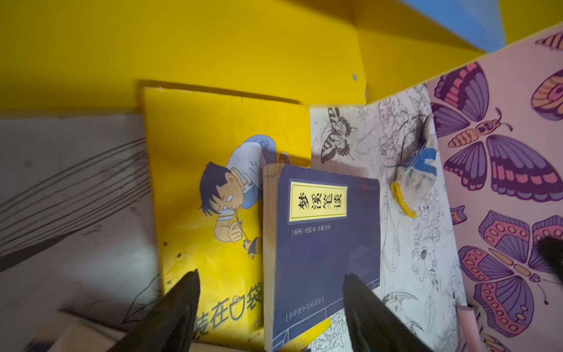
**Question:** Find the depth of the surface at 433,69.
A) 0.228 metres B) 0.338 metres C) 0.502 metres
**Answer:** A

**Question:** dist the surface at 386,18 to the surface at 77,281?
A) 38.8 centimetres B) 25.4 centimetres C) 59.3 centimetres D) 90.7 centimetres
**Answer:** A

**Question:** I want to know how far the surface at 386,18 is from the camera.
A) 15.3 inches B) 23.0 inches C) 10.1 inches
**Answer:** C

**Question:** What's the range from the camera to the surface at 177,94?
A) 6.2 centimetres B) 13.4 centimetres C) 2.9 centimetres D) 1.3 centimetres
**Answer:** B

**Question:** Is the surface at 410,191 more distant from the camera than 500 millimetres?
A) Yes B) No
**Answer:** B

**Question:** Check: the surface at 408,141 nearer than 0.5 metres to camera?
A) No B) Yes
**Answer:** B

